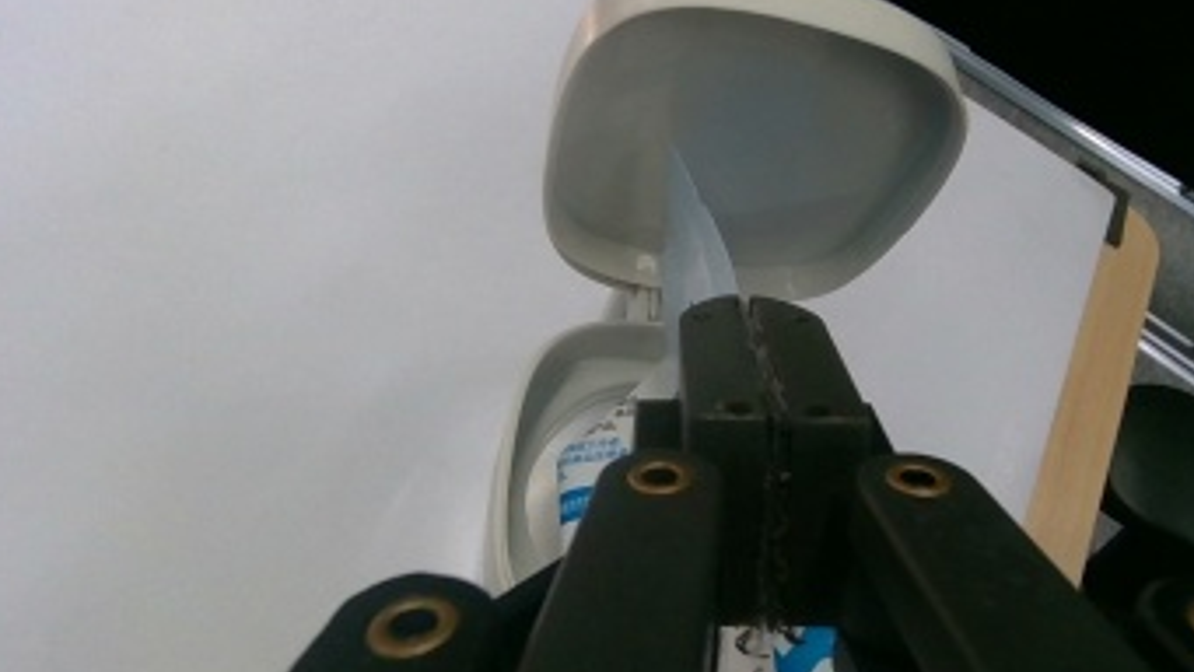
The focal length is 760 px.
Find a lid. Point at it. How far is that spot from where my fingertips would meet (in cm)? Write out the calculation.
Where the fingertips would meet: at (761, 395), depth ≈ 11.2 cm
Lid: at (740, 64), depth ≈ 12.8 cm
Forward = object depth - fingertip depth = 12.8 - 11.2 = 1.6 cm
Right of the fingertips ≈ -0.2 cm
Down from the fingertips ≈ -5.6 cm
Total distance = sqrt(forward^2 + right^2 + down^2) = sqrt(1.6^2 + (-0.2)^2 + (-5.6)^2) = 5.8 cm
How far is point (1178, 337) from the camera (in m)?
1.327
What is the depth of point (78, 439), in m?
0.225
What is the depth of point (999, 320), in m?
0.351
